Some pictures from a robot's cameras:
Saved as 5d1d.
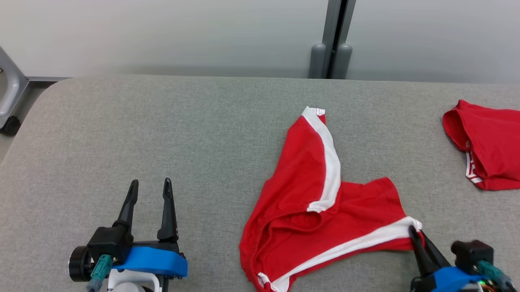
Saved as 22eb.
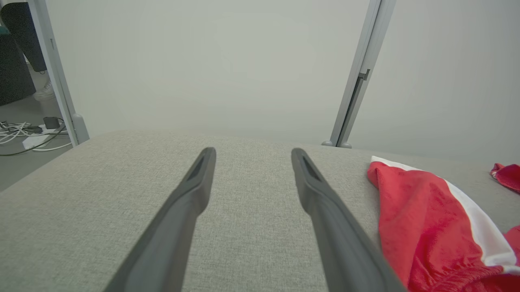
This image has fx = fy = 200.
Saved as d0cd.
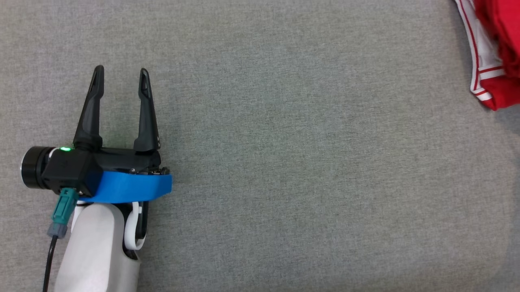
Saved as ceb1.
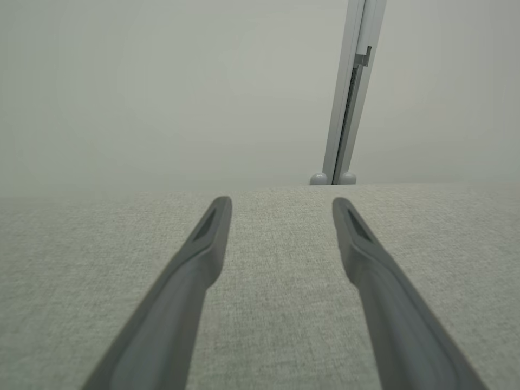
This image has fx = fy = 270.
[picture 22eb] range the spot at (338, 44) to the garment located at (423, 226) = 21.8 in.
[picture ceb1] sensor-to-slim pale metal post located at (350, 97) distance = 20.9 in.
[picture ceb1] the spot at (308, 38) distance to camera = 18.1 in.
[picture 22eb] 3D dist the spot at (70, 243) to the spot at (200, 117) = 23.2 in.
